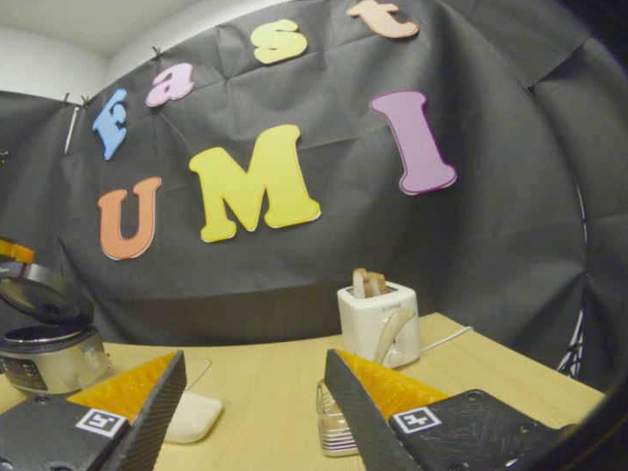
Q1. The wooden table at x=262, y=450 and the rice cooker at x=50, y=355: distance?
A: 149 centimetres B: 41 centimetres C: 21 centimetres D: 78 centimetres
A1. B

Q2. In this image, is the wooden table at x=262, y=450 over 40 centimetres away from the camera?
A: Yes B: No
A2. B

Q3. In the actual world, the surface at x=90, y=255 is how far from the white toaster at x=379, y=320?
A: 49 centimetres B: 103 centimetres
A3. B

Q4. Which of the two, the surface at x=398, y=118 or the white toaster at x=379, y=320, is further from the camera?
A: the white toaster at x=379, y=320 B: the surface at x=398, y=118
A4. B

